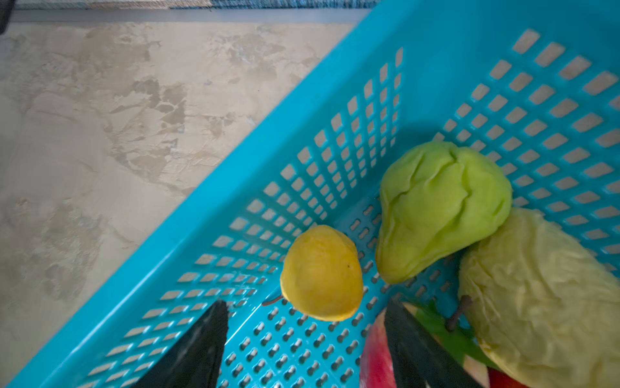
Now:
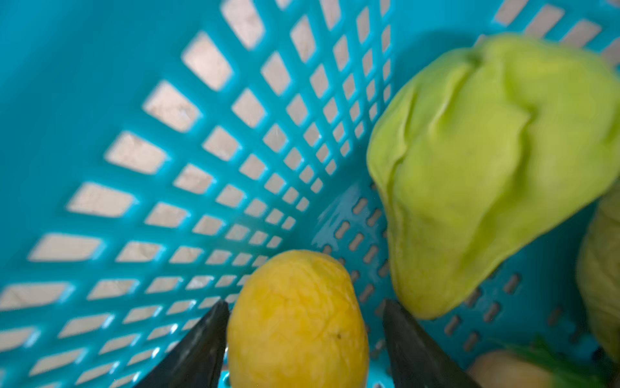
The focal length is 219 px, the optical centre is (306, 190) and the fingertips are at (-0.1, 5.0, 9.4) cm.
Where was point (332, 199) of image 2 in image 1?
[351, 204]
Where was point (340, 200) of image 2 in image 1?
[356, 205]
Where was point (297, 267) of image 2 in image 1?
[329, 231]
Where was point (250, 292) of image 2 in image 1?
[302, 239]
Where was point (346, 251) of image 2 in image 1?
[356, 239]
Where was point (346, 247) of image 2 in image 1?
[357, 236]
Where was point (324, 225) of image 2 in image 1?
[344, 220]
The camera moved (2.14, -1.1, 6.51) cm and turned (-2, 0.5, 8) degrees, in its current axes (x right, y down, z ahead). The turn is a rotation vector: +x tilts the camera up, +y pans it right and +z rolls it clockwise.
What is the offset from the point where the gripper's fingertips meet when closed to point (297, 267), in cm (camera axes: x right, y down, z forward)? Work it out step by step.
In image 1: (329, 231)
Lens distortion: small
Without the rotation = (329, 231) rotated by (2, -0.5, -8) degrees = (332, 220)
Disparity in y = 220 - 267 = -47 px
Pixels from centre = 220 - 190 = 30 px
Depth = (focal length × move down - pixels from centre × move ahead) / disparity = (219 × (-1.1) - 30 × 6.51) / (-47) = (-240.9 - 195.3) / (-47) = -436.2 / (-47) = 9.3 cm
Right of the camera ≈ -0.4 cm
Down from the camera ≈ 3.0 cm
Offset = (right, down, depth) - fingertips = (-0.4, 3.0, 9.3) - (-0.1, 5.0, 9.4) = (-0.3, -2.0, -0.1) cm
Between the fingers? no
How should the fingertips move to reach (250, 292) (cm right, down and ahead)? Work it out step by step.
In image 1: (302, 239)
Lens distortion: small
Without the rotation = (302, 239) rotated by (2, -0.5, -8) degrees = (306, 231)
Disparity in y = 231 - 292 = -61 px
Pixels from centre = 231 - 190 = 41 px
Depth = (focal length × move down - pixels from centre × move ahead) / disparity = (219 × (-1.1) - 41 × 6.51) / (-61) = (-240.9 - 266.91) / (-61) = -507.81 / (-61) = 8.3 cm
Right of the camera ≈ -2.1 cm
Down from the camera ≈ 3.6 cm
Offset = (right, down, depth) - fingertips = (-2.1, 3.6, 8.3) - (-0.1, 5.0, 9.4) = (-2.0, -1.4, -1.1) cm
Between the fingers? maybe
